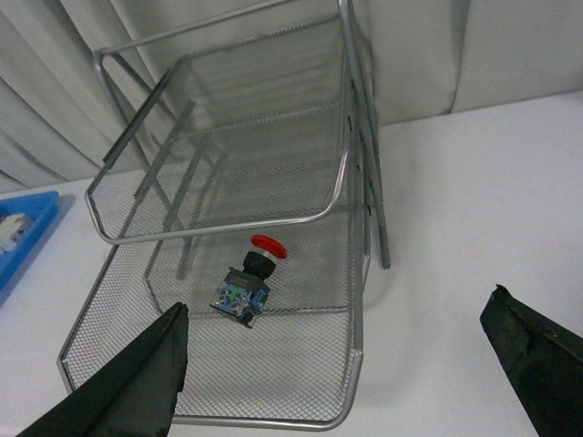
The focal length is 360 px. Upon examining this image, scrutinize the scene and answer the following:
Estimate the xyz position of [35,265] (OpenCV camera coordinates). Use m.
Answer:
(-0.450, 0.074, 0.629)

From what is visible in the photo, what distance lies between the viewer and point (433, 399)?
0.324 m

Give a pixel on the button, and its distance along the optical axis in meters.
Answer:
(247,281), 0.318 meters

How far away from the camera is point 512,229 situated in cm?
41.0

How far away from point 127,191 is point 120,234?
6.4 centimetres

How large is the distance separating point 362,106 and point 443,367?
262mm

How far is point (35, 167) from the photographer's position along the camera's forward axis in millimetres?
747

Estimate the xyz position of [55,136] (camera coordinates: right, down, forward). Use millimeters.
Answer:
(-439, -161, 666)

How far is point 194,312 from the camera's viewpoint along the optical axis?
17.53 inches

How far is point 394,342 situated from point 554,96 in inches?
17.45

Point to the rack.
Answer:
(219, 232)

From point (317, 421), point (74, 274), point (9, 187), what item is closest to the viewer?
point (317, 421)

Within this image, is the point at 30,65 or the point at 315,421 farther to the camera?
the point at 30,65

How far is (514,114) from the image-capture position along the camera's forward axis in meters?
0.524

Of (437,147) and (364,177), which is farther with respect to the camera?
(437,147)

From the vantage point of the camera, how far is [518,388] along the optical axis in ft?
0.282

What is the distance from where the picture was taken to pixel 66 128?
2.125ft

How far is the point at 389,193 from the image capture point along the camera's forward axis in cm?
49.5

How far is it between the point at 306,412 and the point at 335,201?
153 millimetres
